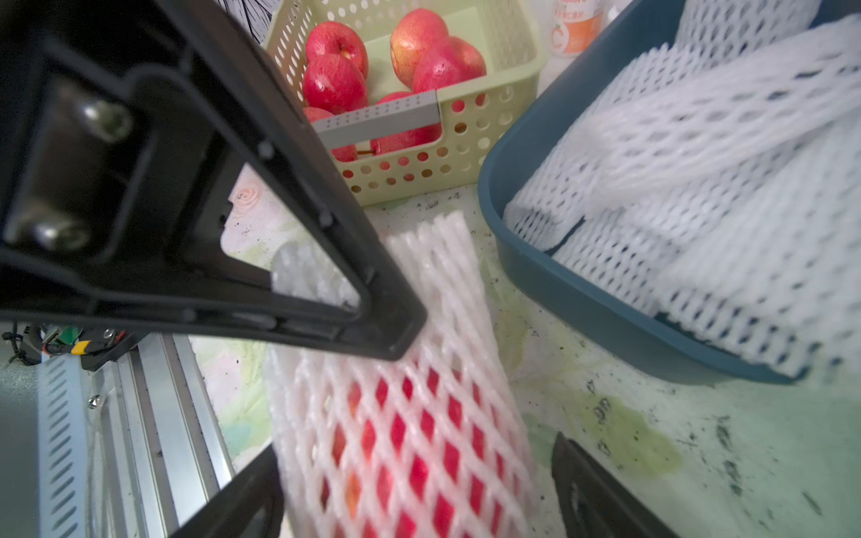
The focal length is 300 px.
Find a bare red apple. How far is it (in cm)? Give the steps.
Pixel: (333, 83)
Edges: (303, 90), (363, 77)
Span in the image = sqrt((363 - 303)^2 + (90 - 77)^2) = 61 px
Actual span: about 5.5 cm
Distance = focal length * actual span / span in the image = 300 * 5.5 / 61 = 27.0 cm
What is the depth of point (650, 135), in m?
0.121
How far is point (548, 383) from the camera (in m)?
0.168
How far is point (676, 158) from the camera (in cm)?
12.1
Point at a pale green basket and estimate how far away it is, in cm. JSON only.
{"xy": [512, 38], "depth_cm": 21.6}
